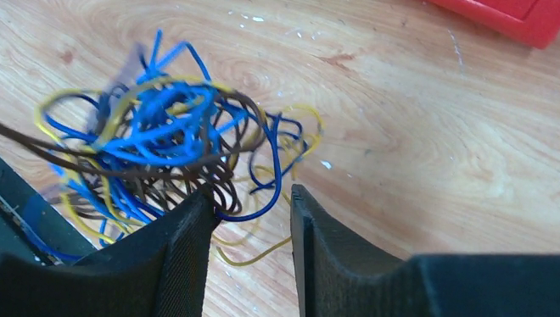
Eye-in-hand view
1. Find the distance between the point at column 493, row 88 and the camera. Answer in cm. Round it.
around 21 cm
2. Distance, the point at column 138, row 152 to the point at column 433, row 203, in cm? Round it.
around 16 cm
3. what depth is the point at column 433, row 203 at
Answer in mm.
around 202 mm
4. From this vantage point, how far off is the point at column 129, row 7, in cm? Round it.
around 32 cm
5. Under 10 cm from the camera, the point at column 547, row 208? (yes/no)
no
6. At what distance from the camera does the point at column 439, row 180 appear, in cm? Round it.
around 20 cm
